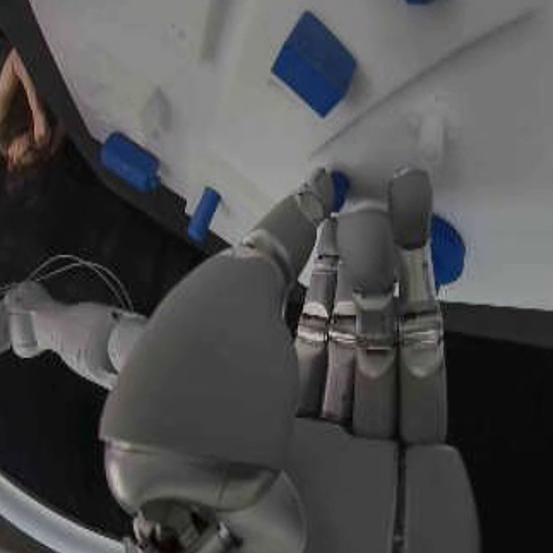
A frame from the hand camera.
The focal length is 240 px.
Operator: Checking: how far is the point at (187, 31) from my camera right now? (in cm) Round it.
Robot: 8 cm or so.
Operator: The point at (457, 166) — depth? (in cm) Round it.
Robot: Somewhere near 8 cm.
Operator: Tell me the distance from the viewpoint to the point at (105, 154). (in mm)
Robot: 186 mm.
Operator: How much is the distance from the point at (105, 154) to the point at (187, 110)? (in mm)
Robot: I'd say 128 mm.
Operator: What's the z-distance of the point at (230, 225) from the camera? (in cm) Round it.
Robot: About 24 cm.
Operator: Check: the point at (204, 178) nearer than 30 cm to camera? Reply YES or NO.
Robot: YES
